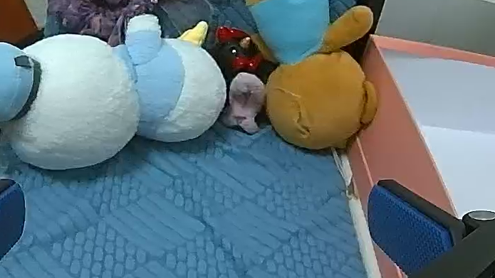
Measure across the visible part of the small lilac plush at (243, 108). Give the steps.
Real span ≈ 5.9 cm
Opposite edges: (238, 128), (253, 74)
Apparent span = √((253 − 238)² + (128 − 74)²) = 56 px
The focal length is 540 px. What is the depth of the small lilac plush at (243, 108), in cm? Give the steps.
Distance from the camera = focal length × real span / apparent span = 540 × 5.9 / 56 = 56.9 cm
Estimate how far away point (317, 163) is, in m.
0.55
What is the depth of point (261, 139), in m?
0.57
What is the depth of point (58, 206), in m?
0.45
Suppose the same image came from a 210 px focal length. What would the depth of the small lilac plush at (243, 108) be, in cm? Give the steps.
Distance from the camera = focal length × real span / apparent span = 210 × 5.9 / 56 = 22.1 cm
